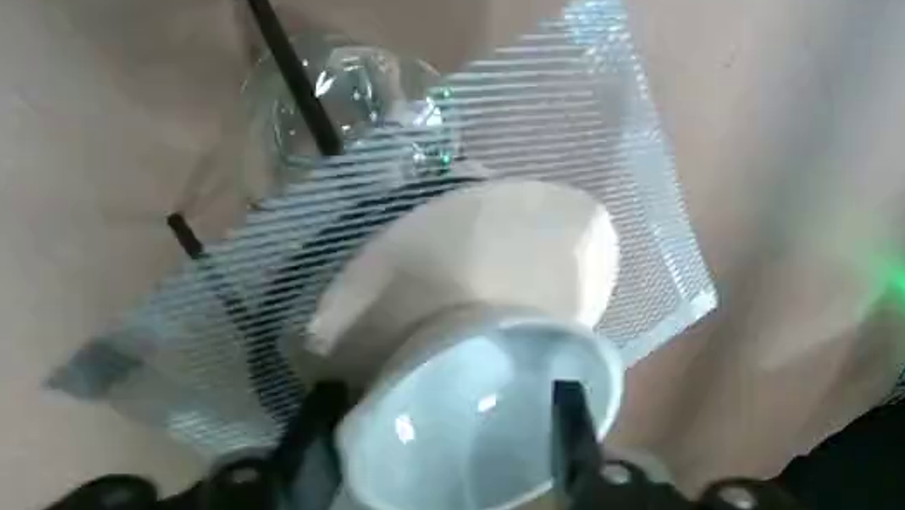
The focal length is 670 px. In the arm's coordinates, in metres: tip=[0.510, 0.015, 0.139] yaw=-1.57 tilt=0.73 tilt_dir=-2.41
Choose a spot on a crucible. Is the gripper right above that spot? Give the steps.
Crucible: pixel (477, 355)
Where the gripper would land: (449, 410)
Offset right in the image: about 0.007 m
Offset up in the image: about 0.017 m
Image right, in the arm's axes = (cos(yaw), sin(yaw)) = (cos(-1.57), sin(-1.57)) = (0.001, -1.000)
Image up, in the arm's axes = (-sin(yaw), cos(yaw)) = (1.000, 0.001)
Move = offset right * image right + offset up * image up = 0.007 * (0.001, -1.000) + 0.017 * (1.000, 0.001) = (0.017, -0.007) m
Target = tip + move = (0.510, 0.015) + (0.017, -0.007) = (0.527, 0.008) m
Distance to move = sqrt(0.017^2 + (-0.007)^2) = 0.018 m
Lined up (within 0.02 m)? 0.018 < 0.02, so yes
